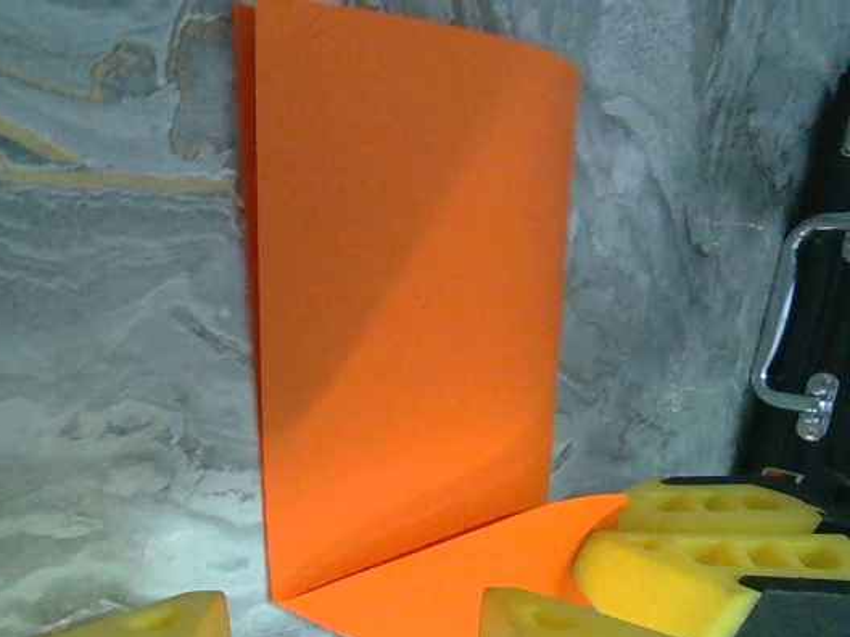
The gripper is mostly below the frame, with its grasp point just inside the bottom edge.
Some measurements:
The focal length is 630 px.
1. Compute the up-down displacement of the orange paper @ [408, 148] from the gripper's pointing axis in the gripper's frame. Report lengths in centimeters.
up 6.1
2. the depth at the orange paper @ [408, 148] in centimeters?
11.9
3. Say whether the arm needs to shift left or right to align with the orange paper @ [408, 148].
right
